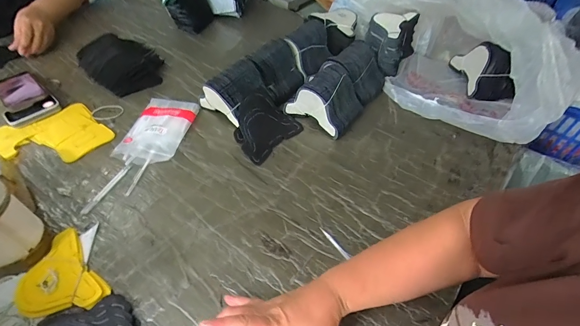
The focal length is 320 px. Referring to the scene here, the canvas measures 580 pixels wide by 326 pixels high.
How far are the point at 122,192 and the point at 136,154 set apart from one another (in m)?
0.08

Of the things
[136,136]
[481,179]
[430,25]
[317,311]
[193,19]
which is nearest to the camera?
[317,311]

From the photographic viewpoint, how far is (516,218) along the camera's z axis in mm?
285

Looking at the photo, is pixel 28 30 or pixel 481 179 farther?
pixel 28 30

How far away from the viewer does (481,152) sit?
595mm

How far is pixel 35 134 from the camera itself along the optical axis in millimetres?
617

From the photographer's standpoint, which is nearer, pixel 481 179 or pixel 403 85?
pixel 481 179

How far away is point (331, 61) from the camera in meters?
0.64

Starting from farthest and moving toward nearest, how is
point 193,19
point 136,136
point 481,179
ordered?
point 193,19, point 136,136, point 481,179

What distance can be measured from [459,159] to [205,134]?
1.601 feet

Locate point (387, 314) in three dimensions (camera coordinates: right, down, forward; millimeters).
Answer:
(126, 197, 410)

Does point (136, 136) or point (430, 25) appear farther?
point (430, 25)

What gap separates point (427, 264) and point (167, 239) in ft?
1.21

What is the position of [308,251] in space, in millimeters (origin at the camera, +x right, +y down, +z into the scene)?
(27, 133, 473)

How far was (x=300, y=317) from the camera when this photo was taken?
335 mm

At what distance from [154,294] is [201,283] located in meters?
0.06

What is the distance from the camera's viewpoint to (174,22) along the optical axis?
888mm

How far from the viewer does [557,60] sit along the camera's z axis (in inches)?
21.28

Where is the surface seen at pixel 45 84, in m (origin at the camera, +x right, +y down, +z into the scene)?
(-0.562, -0.180, 0.724)

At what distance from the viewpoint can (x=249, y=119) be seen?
61.5 cm

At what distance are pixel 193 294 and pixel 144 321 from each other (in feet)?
0.22

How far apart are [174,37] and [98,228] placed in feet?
1.90

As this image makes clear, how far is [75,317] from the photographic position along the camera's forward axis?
39.1cm
